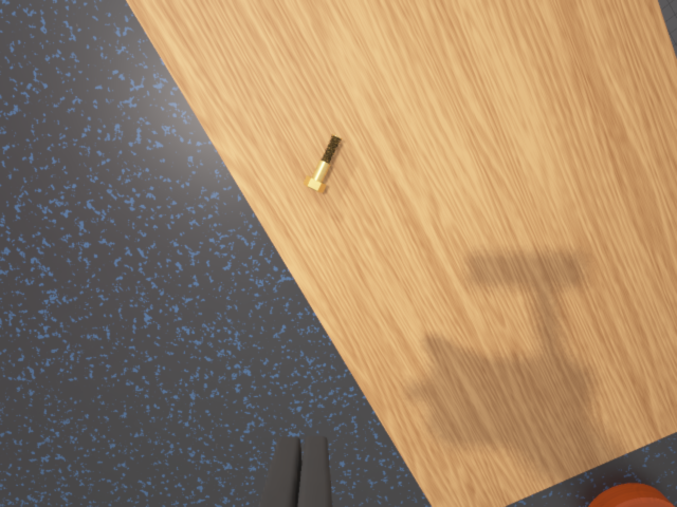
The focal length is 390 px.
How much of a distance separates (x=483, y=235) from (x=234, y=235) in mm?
218

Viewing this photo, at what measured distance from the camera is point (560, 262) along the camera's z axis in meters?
0.345

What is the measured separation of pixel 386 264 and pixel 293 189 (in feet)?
0.342

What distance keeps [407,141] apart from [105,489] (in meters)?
0.455

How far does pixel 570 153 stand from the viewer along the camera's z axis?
32.4 cm

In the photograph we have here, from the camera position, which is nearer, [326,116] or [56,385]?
[326,116]

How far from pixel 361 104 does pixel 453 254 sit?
0.150 m

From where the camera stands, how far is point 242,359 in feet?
1.201

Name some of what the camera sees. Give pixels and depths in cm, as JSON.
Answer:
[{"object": "bolt", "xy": [323, 167], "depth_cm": 31.3}]

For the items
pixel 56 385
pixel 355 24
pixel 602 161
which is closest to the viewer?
pixel 355 24

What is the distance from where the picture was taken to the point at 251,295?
35.2 cm

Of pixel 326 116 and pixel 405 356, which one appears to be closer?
pixel 326 116

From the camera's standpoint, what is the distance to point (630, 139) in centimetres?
32.1

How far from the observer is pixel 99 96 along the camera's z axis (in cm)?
31.3

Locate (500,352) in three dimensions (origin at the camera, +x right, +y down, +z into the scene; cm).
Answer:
(15.2, 9.3, 36.4)

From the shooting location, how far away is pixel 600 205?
33.3 centimetres

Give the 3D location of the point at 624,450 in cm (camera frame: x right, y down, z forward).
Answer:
(28.7, 19.8, 38.9)

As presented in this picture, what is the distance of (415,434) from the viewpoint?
38.5cm
